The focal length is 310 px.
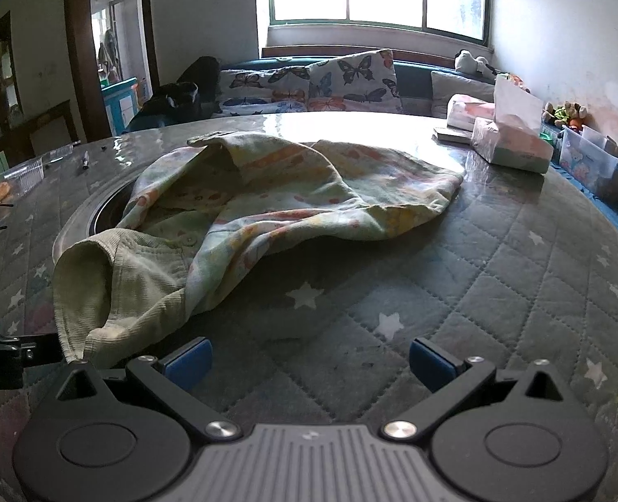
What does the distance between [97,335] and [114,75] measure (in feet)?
14.351

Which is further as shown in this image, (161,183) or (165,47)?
(165,47)

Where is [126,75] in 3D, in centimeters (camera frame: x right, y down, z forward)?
(-249.1, -244.1, 312.3)

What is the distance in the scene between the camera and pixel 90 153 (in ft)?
1.734

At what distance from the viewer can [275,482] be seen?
0.129 feet

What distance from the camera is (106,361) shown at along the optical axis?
0.130 meters

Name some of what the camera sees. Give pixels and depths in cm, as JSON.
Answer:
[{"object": "printed garment", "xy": [269, 200], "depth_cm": 27.4}]

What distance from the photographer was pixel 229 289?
0.620 feet

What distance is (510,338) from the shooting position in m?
0.164

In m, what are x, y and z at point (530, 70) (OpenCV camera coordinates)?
(1.744, -1.466, 1.611)

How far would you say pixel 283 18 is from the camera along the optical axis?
7.049 ft

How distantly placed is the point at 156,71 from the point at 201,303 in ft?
7.813

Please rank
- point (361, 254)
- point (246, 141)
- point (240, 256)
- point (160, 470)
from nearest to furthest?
point (160, 470) → point (240, 256) → point (361, 254) → point (246, 141)

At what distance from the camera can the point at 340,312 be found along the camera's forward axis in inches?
7.51

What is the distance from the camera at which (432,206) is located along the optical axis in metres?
0.261

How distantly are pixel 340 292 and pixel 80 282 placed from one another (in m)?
0.179

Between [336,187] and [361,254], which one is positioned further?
[336,187]

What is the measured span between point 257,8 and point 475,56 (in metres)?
1.981
